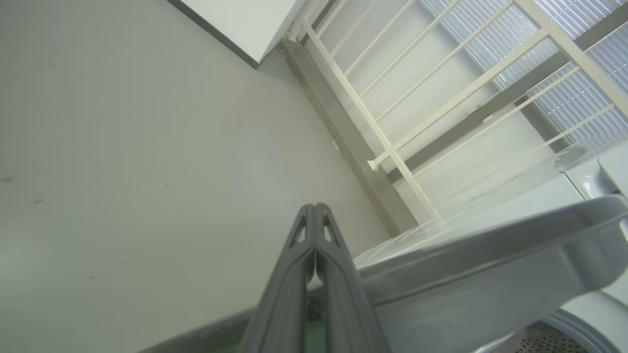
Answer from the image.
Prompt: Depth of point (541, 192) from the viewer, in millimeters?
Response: Somewhere near 328 millimeters.

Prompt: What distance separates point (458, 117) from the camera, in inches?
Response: It's roughly 40.5 inches from the lens.

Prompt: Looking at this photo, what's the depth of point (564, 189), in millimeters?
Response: Around 313 millimeters.

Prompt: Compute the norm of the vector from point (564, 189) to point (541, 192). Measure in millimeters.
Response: ~26 millimeters

